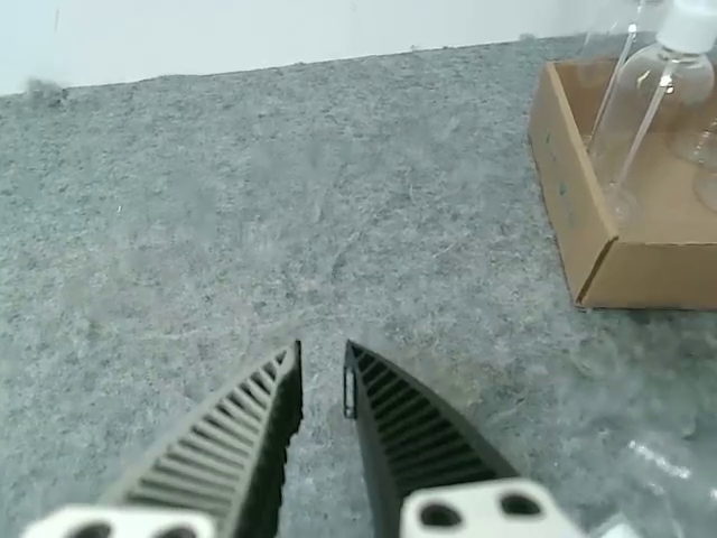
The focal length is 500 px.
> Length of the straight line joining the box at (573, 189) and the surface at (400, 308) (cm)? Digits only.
10.2
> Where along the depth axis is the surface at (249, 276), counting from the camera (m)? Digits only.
0.267
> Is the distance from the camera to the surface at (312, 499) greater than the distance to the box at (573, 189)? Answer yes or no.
No.
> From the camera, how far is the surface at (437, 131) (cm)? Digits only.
34.4
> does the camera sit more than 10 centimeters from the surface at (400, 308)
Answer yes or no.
Yes.
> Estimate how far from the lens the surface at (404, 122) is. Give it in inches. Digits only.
13.9
